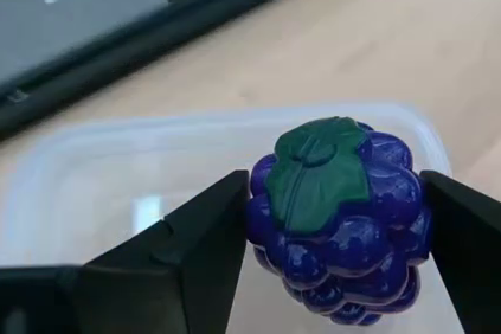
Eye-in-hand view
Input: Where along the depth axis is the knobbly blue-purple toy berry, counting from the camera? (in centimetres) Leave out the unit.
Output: 8.0
